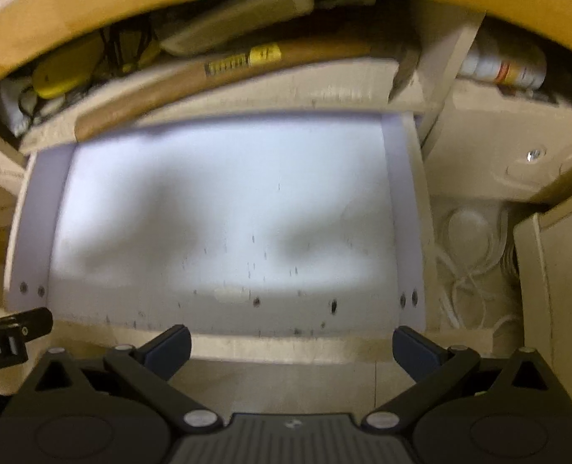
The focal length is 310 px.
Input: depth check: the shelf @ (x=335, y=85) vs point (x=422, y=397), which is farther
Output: The shelf @ (x=335, y=85).
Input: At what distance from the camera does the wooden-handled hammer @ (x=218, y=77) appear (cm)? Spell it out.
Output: Twenty-four centimetres.
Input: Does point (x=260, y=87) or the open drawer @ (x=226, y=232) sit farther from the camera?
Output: The open drawer @ (x=226, y=232).
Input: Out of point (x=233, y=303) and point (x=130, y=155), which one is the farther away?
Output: Point (x=130, y=155).
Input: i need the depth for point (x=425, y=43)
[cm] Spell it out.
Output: Twenty-two centimetres.
